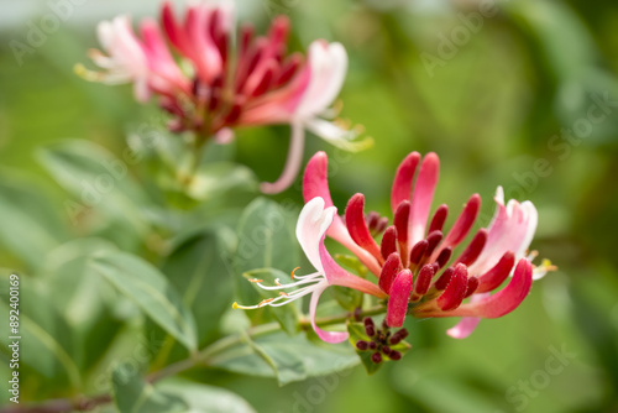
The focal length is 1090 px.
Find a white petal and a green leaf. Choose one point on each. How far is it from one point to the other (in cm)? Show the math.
White petal: at (314, 229), depth ≈ 26.1 cm
Green leaf: at (284, 357), depth ≈ 28.4 cm
Gap across the image ≈ 3.5 cm
Depth gap = 28.4 − 26.1 = 2.3 cm
Straight-line distance = √(gap across the image² + depth gap²) = √(3.5² + 2.3²) = 4.2 cm
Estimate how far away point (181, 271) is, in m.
0.335
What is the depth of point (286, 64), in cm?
36.7
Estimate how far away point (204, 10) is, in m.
0.380
